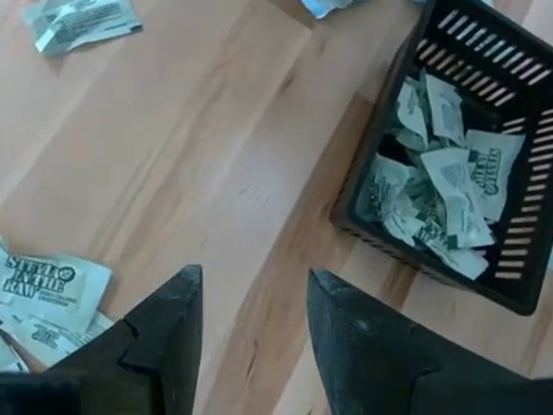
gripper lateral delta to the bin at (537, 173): 17.5 cm to the right
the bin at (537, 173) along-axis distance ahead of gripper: 14.7 cm
